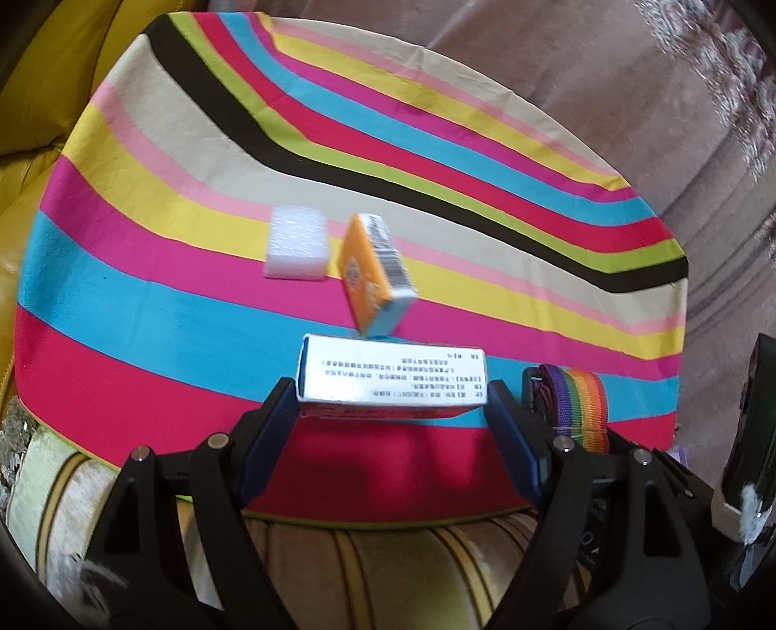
Relative to the white foam block at (297, 244), how far left/right, up/down and forward/back is the orange box at (374, 276), using the camera's directions? right 2.1 in, down 1.0 in, back 0.7 in
Does the white box at (393, 382) lie closer to the camera than the white foam block at (297, 244), or farther from it? closer
For reaching the white foam block at (297, 244), does the white box at (393, 382) go up or down in the picture? up
